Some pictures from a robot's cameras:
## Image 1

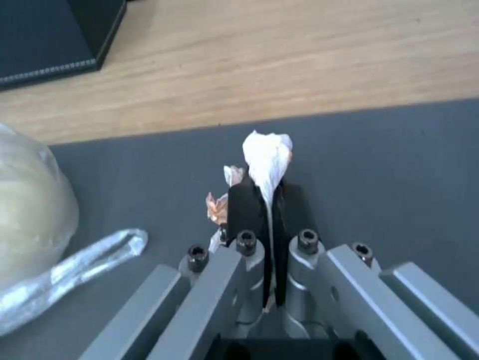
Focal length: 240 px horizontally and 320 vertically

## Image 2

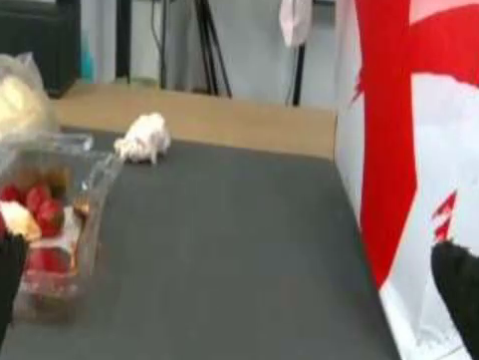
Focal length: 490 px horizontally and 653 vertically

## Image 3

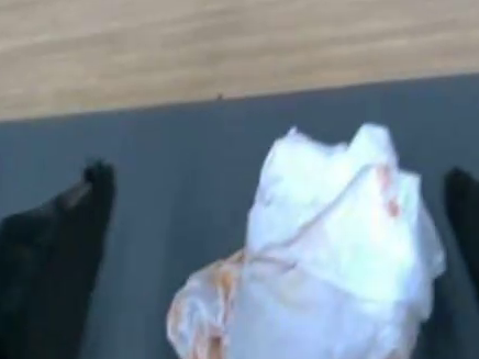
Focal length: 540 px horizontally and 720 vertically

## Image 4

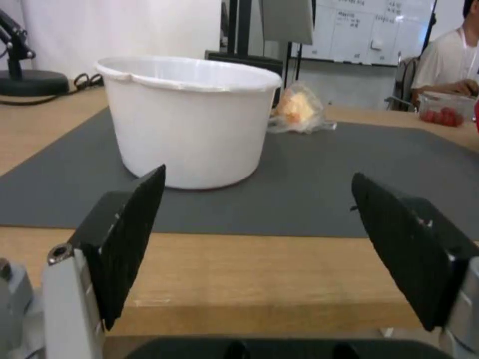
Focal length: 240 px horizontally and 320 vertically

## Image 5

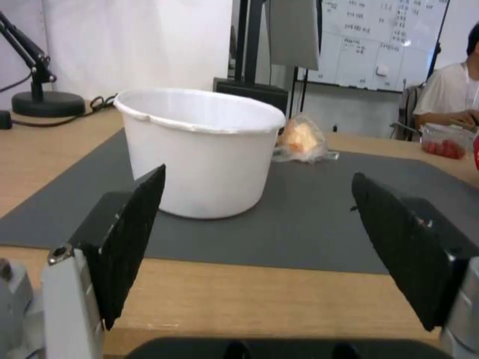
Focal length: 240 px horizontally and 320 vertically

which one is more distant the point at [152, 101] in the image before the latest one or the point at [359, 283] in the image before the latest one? point at [152, 101] in the image before the latest one
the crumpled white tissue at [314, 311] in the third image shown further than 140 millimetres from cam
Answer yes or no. no
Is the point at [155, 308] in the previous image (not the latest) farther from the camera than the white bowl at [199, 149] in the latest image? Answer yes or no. no
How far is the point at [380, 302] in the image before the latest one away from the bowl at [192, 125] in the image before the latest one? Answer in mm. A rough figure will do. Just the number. 194
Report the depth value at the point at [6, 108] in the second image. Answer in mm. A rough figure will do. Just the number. 511
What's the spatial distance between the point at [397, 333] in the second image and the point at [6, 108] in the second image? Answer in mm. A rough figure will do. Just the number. 427
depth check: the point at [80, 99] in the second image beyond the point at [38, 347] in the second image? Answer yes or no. yes
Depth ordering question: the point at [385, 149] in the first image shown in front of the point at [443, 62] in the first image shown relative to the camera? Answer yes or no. yes
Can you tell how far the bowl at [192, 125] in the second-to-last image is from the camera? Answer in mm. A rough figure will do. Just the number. 232
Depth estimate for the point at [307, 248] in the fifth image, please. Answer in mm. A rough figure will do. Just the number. 277
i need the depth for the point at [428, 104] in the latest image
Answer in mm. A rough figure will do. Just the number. 1888
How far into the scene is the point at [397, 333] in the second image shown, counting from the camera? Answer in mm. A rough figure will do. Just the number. 305
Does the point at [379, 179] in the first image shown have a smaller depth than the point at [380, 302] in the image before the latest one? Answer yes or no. yes
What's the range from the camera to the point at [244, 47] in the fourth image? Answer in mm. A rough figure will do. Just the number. 869
